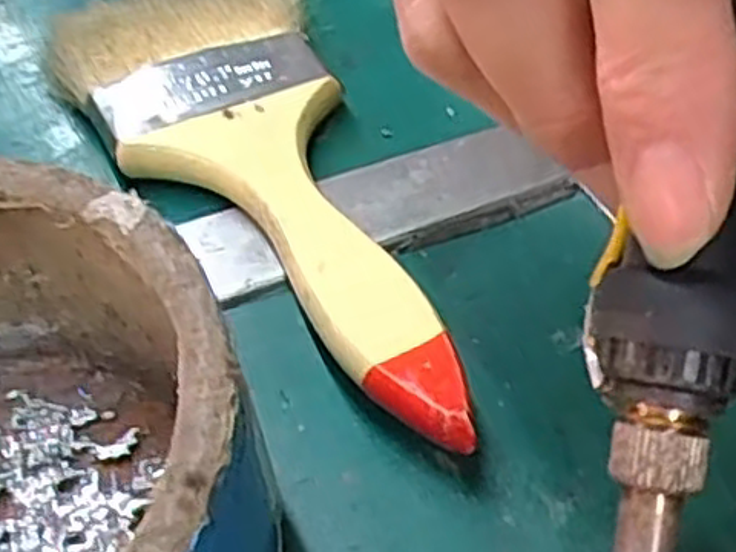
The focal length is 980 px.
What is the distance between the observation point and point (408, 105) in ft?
1.014

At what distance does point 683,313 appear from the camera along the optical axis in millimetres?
125

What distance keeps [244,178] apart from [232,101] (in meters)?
0.036

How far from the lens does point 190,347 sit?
6.30 inches

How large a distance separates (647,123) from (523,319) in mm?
127

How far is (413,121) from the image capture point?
0.989 feet

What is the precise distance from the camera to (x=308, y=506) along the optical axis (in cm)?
21.0

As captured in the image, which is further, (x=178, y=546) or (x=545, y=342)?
(x=545, y=342)

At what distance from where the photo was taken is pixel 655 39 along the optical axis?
0.386ft

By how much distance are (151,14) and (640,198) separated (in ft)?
0.738

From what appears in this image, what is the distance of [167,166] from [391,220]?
0.065 meters

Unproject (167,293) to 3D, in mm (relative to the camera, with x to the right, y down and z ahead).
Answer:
(-35, 3, 169)

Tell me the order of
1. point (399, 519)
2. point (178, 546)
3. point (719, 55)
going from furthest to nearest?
point (399, 519), point (178, 546), point (719, 55)

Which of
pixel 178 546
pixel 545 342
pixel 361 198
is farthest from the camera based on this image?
pixel 361 198

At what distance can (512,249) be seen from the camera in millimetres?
260

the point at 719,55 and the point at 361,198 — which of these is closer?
the point at 719,55

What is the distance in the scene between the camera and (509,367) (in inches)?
9.16

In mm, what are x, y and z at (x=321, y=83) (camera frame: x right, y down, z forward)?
(-14, -57, 289)

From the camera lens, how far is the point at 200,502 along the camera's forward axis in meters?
0.141

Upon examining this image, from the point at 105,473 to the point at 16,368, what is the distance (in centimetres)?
4.1

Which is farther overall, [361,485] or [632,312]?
[361,485]

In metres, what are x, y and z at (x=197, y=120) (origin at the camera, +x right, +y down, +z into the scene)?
(-0.048, -0.043, 0.274)

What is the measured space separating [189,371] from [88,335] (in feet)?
0.241
